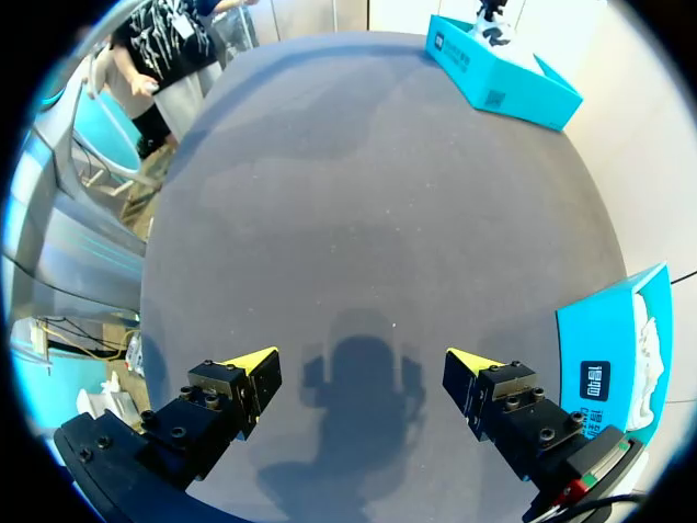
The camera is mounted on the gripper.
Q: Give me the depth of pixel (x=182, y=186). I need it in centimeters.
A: Approximately 32.5 cm.
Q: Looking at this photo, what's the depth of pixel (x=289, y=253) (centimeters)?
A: The depth is 27.2 cm.
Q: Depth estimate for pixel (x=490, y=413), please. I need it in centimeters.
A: That's 5.7 cm.
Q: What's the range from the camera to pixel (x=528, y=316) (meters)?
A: About 0.228 m from the camera.
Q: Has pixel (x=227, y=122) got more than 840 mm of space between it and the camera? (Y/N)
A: N.
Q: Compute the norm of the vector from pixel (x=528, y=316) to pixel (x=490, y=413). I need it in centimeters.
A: Estimated: 25.3 cm.
